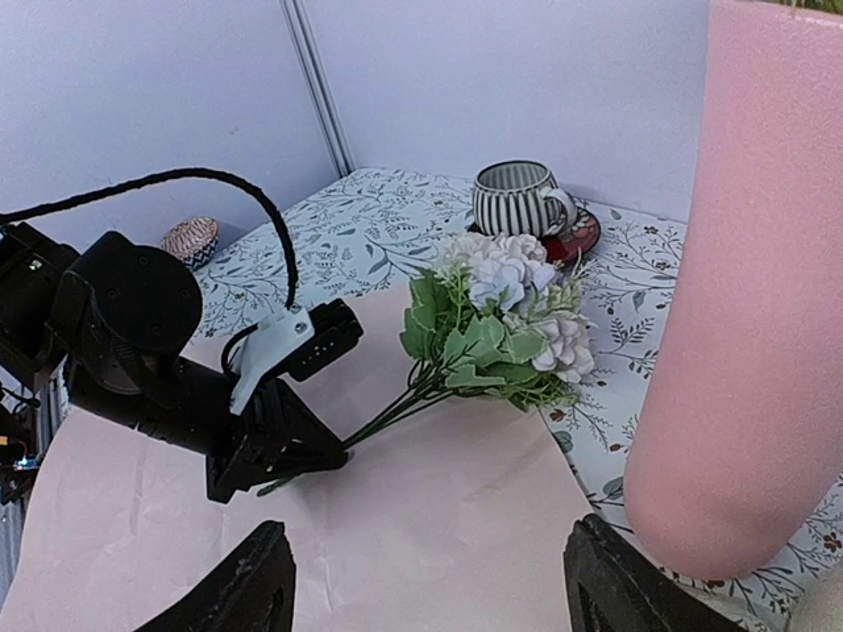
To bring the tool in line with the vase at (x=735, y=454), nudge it right.
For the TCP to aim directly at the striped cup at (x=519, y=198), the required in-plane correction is 0.100m to the right and 0.005m up.
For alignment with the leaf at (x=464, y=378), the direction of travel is right.
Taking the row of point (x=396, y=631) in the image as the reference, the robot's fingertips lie above it.
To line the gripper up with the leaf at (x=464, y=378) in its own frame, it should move 0.029m to the right and 0.091m down.
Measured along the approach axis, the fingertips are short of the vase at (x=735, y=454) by 0.035m.
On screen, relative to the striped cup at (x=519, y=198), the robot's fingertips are lower.
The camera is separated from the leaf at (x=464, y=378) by 0.320m.
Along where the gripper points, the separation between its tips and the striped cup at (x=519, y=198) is 0.396m.
